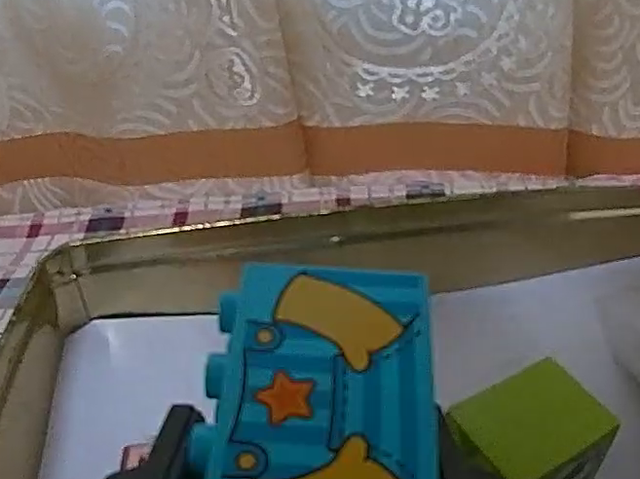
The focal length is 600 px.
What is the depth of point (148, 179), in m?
0.328
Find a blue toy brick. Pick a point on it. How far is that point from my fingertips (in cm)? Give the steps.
Where the fingertips would meet: pixel (302, 427), depth ≈ 13.1 cm
Blue toy brick: pixel (318, 456), depth ≈ 9.5 cm
Ahead = object depth − fingertip depth = 9.5 − 13.1 = -3.6 cm
Right of the fingertips ≈ 0.3 cm
Down from the fingertips ≈ -0.4 cm
Straight-line distance = √(ahead² + right² + down²) = √((-3.6)² + 0.3² + (-0.4)²) = 3.6 cm
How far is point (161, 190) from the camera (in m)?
0.326
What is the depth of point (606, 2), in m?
0.260
